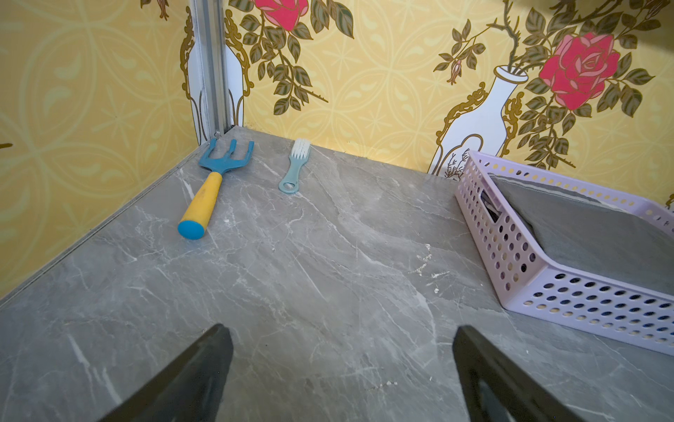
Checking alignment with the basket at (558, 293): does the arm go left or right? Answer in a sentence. Measured against the claw, the basket at (558, 293) lies right.
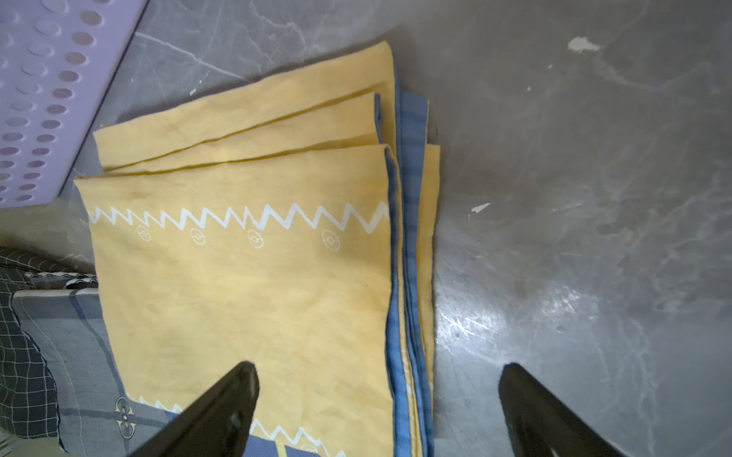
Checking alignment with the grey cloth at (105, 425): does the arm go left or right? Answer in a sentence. Measured against the claw, the grey cloth at (105, 425) lies left.
